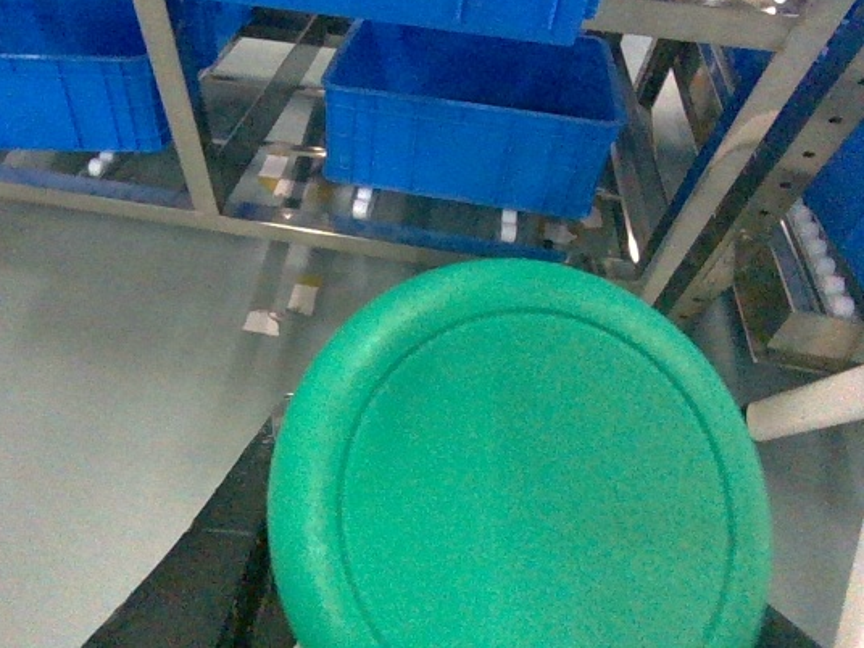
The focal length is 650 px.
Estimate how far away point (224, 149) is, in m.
1.003
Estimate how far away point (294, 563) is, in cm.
6.2
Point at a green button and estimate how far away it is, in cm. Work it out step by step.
Location: (526, 486)
Edges: (273, 453), (756, 453)
Span in pixels = 756 - 273 = 483 px
Physical span ~ 5.0 cm
Distance = focal length * physical span / span in pixels = 650 * 5.0 / 483 = 6.7 cm
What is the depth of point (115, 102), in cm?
100.5
